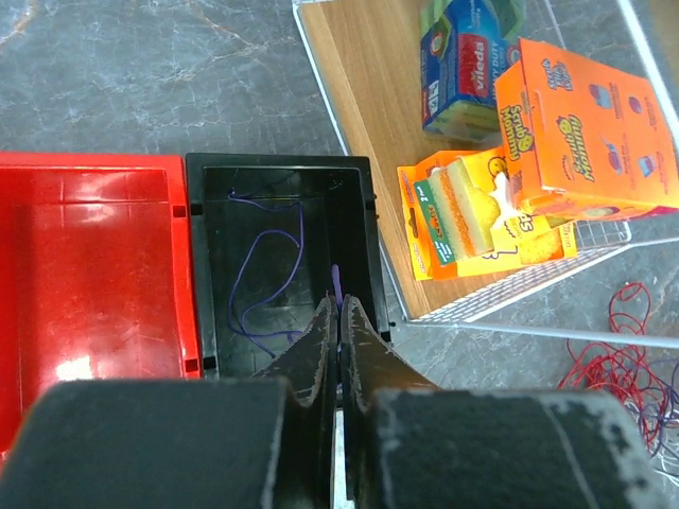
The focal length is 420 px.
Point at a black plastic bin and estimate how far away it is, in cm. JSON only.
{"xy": [331, 186], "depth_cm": 31.7}
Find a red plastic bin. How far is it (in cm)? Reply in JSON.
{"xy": [98, 294], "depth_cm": 28.5}
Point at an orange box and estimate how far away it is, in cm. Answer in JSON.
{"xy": [588, 140], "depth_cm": 26.5}
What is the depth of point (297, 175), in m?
0.280
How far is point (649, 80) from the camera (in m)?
0.147
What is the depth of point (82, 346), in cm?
27.8
